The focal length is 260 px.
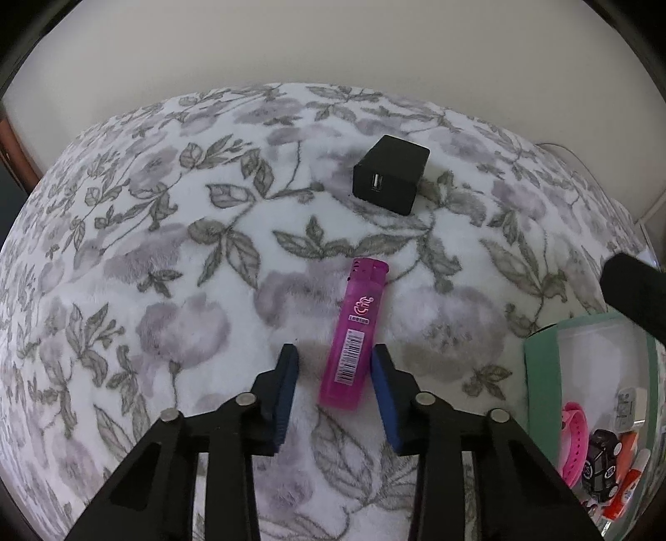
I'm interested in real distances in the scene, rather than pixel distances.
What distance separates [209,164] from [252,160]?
4.4 centimetres

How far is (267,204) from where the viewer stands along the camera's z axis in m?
0.17

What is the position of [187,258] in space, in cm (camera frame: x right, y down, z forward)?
(-9.7, -1.8, 15.2)

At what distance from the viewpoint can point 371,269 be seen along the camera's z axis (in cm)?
14.1

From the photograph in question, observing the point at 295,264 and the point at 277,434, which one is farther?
the point at 295,264

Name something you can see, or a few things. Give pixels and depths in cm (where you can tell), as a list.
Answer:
- box (541, 375): 10.7 cm
- black charger (391, 175): 14.6 cm
- pink lighter (354, 333): 12.5 cm
- band (577, 437)
- small black toy car (602, 462)

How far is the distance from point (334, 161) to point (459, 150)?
0.436ft

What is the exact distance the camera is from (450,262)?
155 millimetres

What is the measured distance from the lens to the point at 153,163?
20.3cm

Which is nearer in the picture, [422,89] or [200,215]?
[200,215]

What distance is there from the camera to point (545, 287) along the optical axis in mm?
149

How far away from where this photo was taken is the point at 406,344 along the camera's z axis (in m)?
0.13

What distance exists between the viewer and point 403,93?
27.2 cm

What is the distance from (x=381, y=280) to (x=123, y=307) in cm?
17.5

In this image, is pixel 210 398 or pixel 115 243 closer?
pixel 210 398

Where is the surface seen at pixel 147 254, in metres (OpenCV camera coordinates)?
(-0.137, -0.024, 0.154)

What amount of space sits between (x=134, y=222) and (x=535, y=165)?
0.44 m

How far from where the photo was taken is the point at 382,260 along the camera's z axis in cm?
15.4
